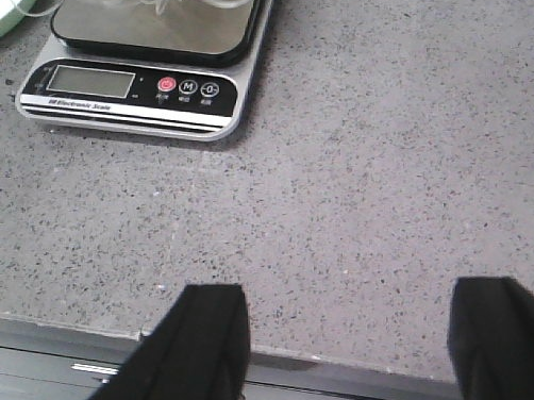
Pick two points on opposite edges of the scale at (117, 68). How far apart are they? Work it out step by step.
True span ~ 14.2 cm
Opposite edges: (51, 22), (260, 45)
Span in the image = sqrt((260 - 51)**2 + (45 - 22)**2) = 210 px
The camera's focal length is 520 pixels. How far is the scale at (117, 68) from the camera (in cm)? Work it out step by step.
Depth = focal length * true span / span in the image = 520 * 14.2 / 210 = 35.2 cm
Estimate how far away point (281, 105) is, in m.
0.371
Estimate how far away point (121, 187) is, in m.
0.335
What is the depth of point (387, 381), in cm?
28.6
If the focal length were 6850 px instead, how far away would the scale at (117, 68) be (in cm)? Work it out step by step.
Depth = focal length * true span / span in the image = 6850 * 14.2 / 210 = 463.2 cm
